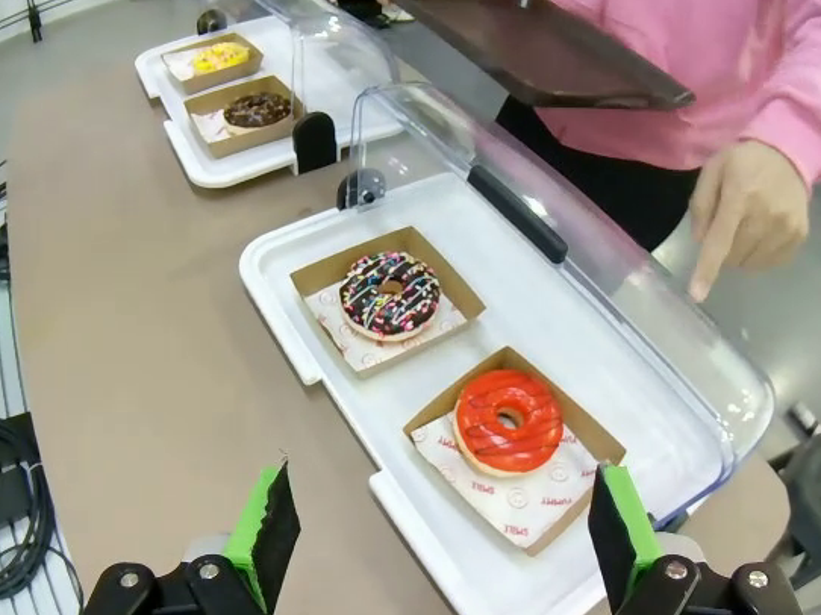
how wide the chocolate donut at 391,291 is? About 9.2 centimetres.
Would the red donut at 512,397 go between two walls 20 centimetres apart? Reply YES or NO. YES.
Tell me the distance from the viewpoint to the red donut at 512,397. About 45.1 centimetres.
